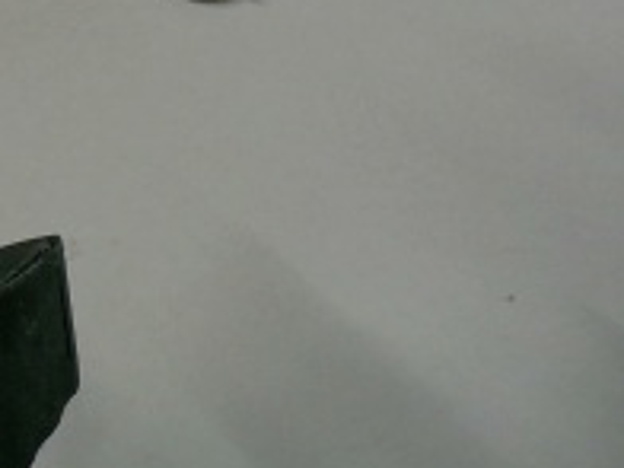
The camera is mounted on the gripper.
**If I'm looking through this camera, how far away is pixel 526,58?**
15.1 cm.

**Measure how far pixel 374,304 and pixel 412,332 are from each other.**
0.9 cm.

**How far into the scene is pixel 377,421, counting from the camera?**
11.6 cm.

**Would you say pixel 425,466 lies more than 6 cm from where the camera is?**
Yes.

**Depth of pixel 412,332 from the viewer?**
12.3 cm.

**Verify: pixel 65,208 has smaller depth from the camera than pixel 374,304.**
No.

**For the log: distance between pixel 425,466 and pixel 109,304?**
6.6 cm.

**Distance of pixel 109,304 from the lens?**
13.5 cm.

